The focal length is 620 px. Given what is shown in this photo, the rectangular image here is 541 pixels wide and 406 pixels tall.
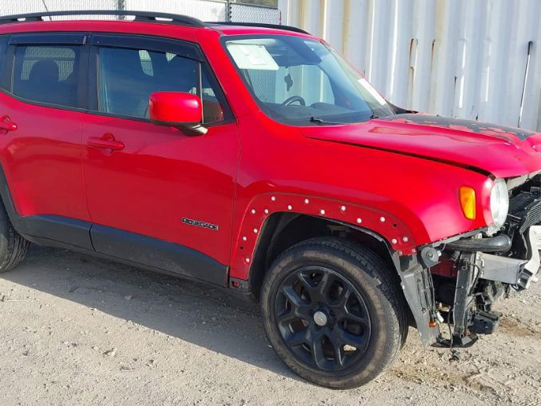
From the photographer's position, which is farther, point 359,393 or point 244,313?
point 244,313

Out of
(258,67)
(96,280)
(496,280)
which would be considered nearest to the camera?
(496,280)

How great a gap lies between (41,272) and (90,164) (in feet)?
4.68

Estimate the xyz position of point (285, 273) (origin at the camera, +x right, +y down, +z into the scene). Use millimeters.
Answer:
(79, 382, 3386)

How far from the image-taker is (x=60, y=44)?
14.3 ft

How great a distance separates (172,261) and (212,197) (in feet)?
1.80

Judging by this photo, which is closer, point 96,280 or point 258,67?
point 258,67

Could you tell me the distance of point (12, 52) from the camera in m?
4.68

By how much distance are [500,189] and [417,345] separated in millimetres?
1290

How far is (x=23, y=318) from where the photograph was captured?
420cm

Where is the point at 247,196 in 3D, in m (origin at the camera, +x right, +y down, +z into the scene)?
(-0.13, -0.04, 3.44)

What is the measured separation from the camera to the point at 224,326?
4.13 m

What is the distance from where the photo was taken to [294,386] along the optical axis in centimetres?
342

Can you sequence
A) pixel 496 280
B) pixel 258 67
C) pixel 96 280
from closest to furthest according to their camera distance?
pixel 496 280
pixel 258 67
pixel 96 280

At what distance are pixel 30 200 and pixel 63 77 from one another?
93 cm

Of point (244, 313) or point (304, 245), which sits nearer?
point (304, 245)

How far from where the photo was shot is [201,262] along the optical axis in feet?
12.2

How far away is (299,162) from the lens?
3281mm

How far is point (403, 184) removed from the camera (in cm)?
299

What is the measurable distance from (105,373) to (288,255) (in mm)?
1239

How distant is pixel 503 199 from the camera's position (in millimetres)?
3063

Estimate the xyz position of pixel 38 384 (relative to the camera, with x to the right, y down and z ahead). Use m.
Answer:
(-1.26, 0.98, 3.37)

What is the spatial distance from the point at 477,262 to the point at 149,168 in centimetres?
196
